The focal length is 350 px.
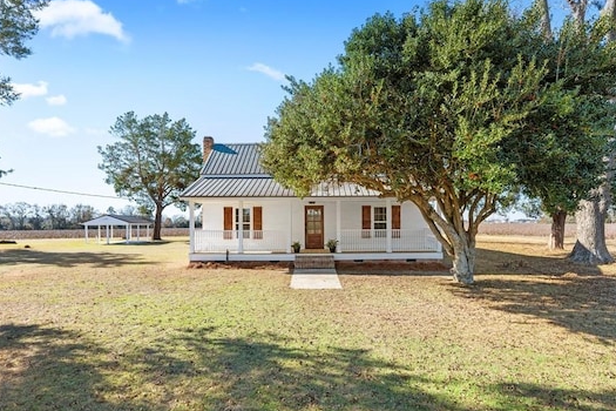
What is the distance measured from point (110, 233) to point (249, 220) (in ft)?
103

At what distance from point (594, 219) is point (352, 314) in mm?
14107

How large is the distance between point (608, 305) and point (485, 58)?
6780 mm

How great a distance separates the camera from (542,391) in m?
4.13

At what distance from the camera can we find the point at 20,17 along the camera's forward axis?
909cm

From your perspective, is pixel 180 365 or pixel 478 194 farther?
pixel 478 194

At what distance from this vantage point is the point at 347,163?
8.83 metres

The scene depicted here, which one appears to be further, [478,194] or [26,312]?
[478,194]

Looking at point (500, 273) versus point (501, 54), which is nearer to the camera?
point (501, 54)

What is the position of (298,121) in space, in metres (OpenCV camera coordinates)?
(-0.25, -2.30, 9.66)

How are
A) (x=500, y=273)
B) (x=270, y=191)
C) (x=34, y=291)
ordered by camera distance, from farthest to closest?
(x=270, y=191), (x=500, y=273), (x=34, y=291)

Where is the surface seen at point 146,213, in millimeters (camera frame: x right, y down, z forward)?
(-18619, 923, 40180)

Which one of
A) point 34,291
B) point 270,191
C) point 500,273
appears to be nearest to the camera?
point 34,291

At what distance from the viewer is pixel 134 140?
3827cm

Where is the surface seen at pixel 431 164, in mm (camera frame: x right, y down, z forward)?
(3170, -1033, 8864)

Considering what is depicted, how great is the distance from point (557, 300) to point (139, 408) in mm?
9996

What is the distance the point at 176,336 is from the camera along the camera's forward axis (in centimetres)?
634

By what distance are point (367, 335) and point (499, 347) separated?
223 centimetres

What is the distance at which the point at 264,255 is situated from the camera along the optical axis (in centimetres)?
1562

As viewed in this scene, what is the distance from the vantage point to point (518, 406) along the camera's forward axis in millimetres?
3806

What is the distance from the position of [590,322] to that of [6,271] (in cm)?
1986

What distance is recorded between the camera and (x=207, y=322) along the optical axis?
23.7 feet

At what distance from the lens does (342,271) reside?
45.7 feet
